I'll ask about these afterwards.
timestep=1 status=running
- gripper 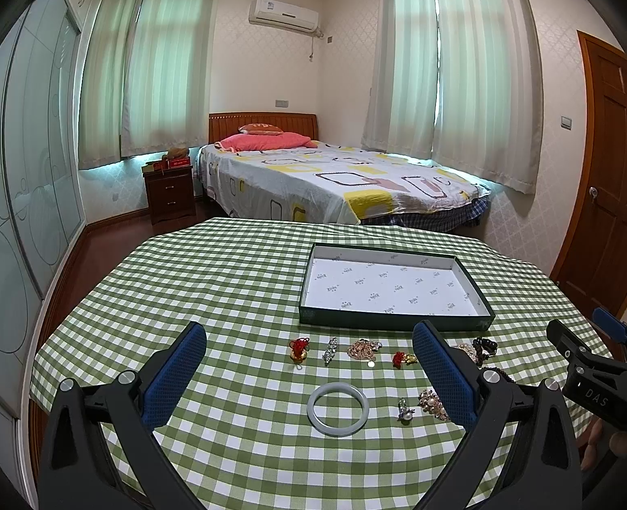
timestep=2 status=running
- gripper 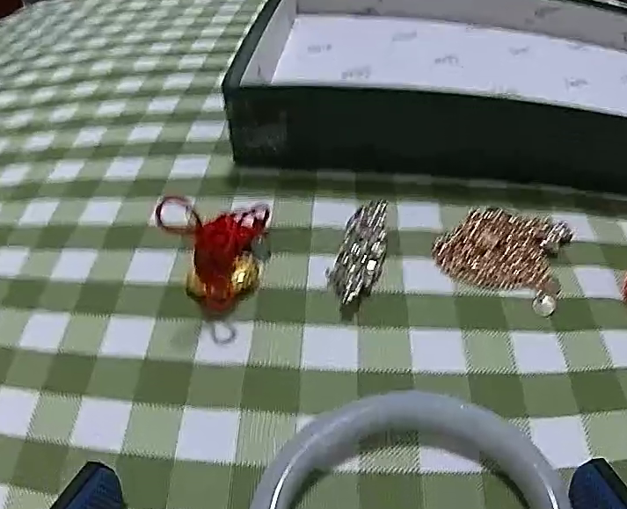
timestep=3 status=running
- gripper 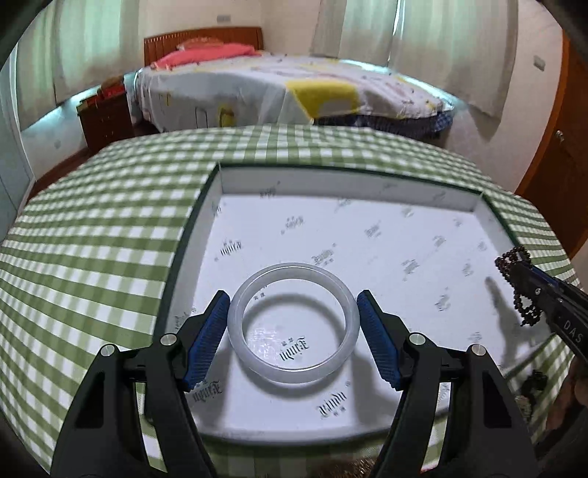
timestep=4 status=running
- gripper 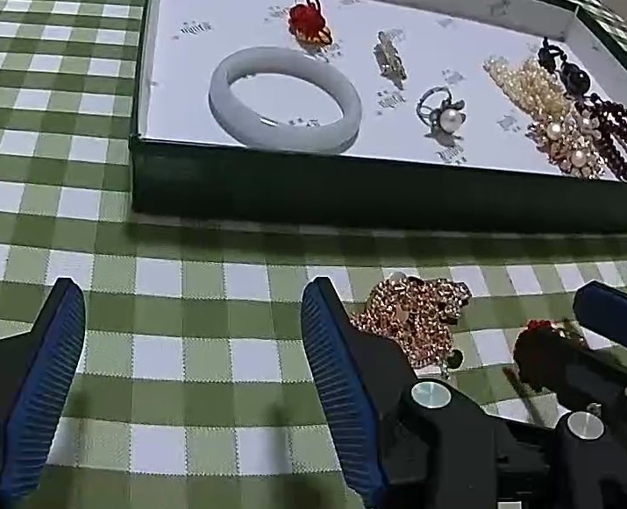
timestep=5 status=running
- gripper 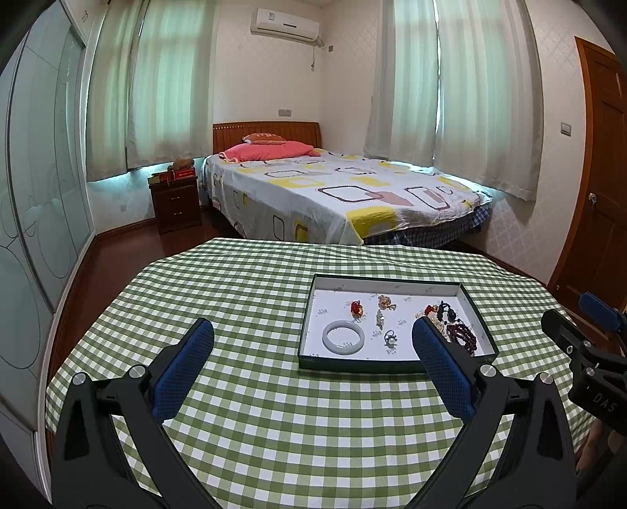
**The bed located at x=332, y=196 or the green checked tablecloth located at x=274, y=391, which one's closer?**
The green checked tablecloth.

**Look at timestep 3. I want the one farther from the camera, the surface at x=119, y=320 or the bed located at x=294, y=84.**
The bed located at x=294, y=84.

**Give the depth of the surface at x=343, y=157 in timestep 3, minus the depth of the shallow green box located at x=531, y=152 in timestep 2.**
4 in.

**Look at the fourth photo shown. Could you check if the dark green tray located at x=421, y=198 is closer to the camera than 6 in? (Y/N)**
N.

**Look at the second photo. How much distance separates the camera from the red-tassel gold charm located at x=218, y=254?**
6 in.

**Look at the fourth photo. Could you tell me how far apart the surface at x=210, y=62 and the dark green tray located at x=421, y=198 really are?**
5 in.

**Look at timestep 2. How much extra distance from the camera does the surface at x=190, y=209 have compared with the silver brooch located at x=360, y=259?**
1 in.

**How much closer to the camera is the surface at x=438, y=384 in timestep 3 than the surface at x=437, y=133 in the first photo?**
65 in.

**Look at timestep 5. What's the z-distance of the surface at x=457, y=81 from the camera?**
50 in.

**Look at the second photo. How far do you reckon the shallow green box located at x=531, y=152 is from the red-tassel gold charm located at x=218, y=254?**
5 in.

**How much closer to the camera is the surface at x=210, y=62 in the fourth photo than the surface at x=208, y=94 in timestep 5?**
62 in.

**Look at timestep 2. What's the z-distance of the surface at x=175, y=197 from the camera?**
8 in.

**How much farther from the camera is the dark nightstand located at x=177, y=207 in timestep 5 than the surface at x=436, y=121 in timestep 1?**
10 in.

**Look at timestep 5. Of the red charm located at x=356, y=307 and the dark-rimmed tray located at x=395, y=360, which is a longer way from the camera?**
The red charm.

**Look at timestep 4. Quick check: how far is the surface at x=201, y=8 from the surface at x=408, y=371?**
10 in.

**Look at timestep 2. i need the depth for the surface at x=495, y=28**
14 in.

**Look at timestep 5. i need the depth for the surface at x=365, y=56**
75 in.

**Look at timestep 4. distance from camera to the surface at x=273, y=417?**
6 in.

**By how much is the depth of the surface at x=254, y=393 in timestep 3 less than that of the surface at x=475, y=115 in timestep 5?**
46 in.

